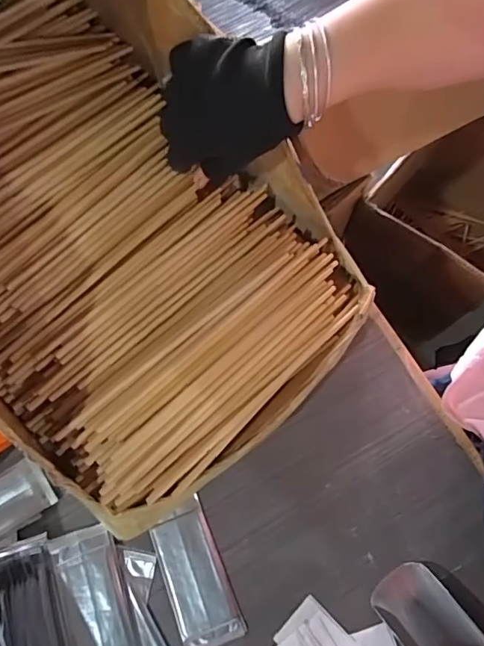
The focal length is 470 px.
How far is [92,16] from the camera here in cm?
46.4

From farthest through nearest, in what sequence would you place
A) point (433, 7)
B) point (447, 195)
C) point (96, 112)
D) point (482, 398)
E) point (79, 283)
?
point (447, 195)
point (96, 112)
point (79, 283)
point (482, 398)
point (433, 7)

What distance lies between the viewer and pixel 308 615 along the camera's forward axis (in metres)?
0.366

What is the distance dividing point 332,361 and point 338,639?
221 millimetres

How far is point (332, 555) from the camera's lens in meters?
0.384

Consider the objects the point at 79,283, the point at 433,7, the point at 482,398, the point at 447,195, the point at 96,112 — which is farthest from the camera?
the point at 447,195

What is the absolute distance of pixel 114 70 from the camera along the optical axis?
447 millimetres

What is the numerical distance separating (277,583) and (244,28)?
0.676 metres

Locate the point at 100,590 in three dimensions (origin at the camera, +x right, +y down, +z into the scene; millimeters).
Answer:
(-113, 214, 361)

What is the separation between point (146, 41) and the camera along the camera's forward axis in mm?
424

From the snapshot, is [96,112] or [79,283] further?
[96,112]

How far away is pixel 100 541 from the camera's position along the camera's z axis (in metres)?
0.377

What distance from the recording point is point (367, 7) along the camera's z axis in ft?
1.037

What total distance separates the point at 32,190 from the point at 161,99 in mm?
153

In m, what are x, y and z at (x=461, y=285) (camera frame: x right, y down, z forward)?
(0.405, -0.067, 0.873)

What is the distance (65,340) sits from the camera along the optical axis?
37.9 centimetres

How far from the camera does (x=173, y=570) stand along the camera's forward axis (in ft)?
1.224

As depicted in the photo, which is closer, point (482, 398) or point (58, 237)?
point (482, 398)

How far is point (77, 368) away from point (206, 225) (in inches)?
6.71

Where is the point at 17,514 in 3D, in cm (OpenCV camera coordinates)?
(-19.0, 16.3, 38.6)

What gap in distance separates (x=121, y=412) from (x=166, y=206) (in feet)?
0.627

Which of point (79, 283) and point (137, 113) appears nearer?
point (79, 283)

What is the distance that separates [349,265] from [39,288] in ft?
0.897
